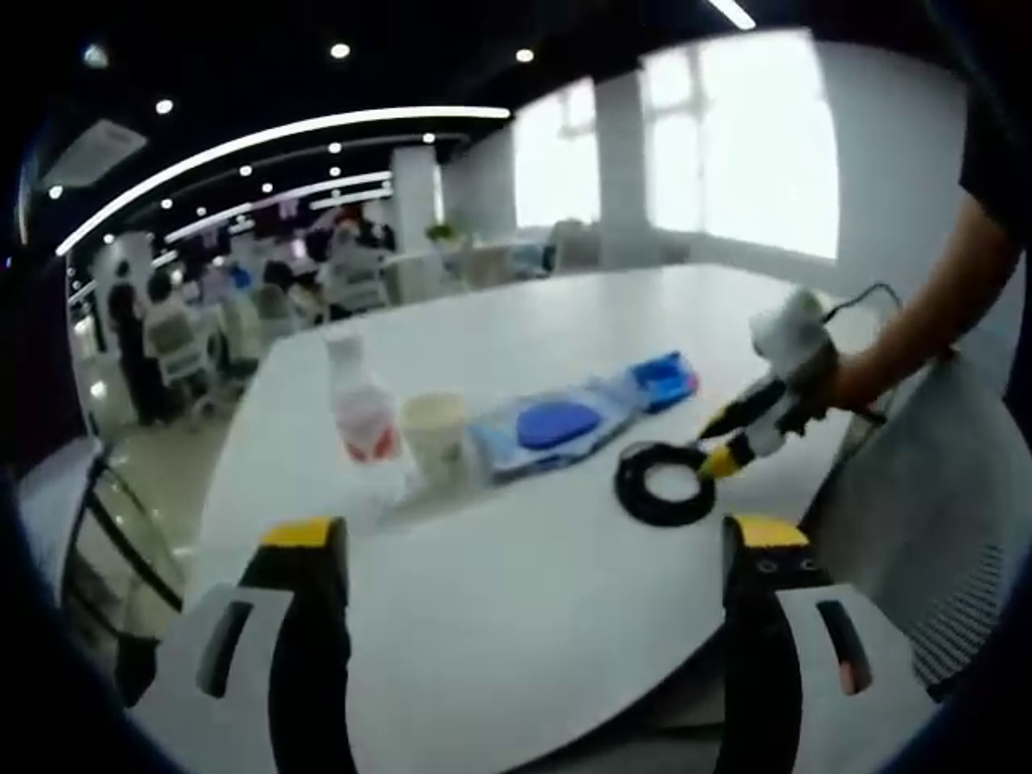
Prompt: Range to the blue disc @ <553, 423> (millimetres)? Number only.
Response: 416

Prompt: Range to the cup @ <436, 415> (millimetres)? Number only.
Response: 323

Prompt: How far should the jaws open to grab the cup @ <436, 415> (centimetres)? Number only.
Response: 5.7

